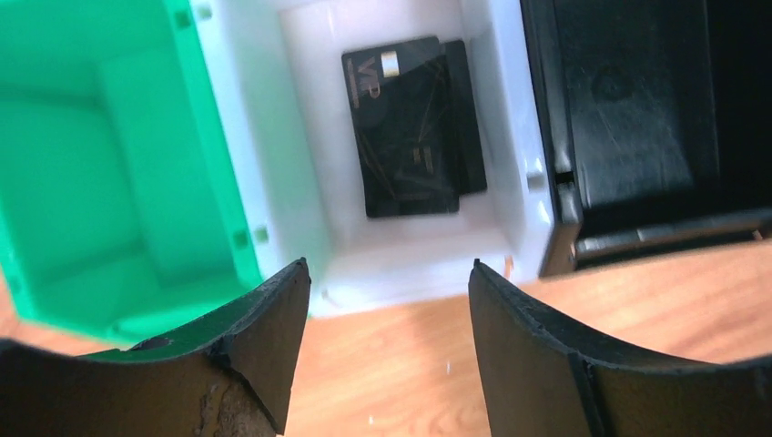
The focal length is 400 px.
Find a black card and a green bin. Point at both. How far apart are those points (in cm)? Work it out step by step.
Black card: pixel (398, 86), depth ~ 21.3 cm
Green bin: pixel (126, 250), depth ~ 23.2 cm
Gap in the image plane ~ 18.5 cm
Depth gap = 23.2 - 21.3 = 1.9 cm
Distance = sqrt(gap in the image plane**2 + depth gap**2) = sqrt(18.5**2 + 1.9**2) = 18.6 cm
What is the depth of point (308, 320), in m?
0.25
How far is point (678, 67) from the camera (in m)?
0.20
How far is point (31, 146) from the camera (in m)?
0.19
